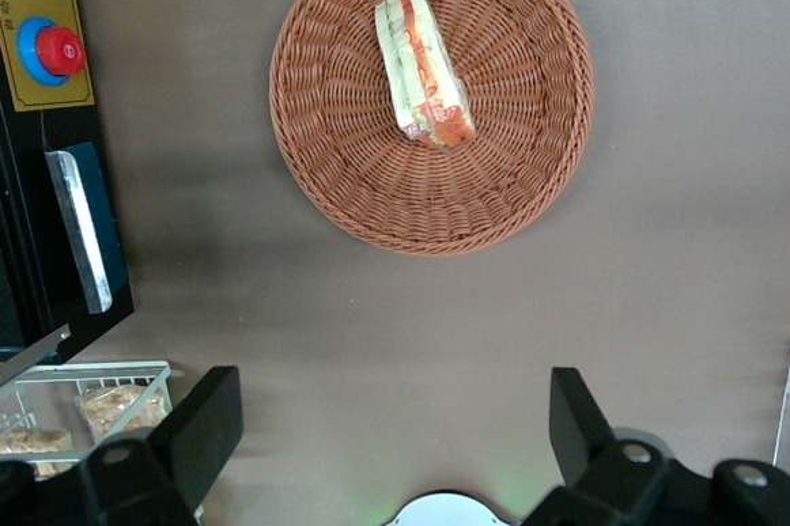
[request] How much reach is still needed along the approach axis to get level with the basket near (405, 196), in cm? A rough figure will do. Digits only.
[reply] 39
